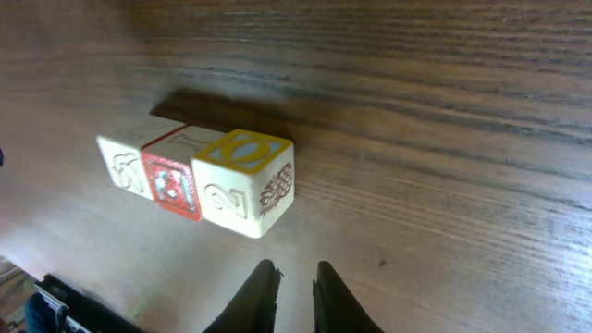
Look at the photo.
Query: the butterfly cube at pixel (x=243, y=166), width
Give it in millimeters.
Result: 40 mm.
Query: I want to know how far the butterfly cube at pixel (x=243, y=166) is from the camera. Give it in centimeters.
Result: 11 cm.
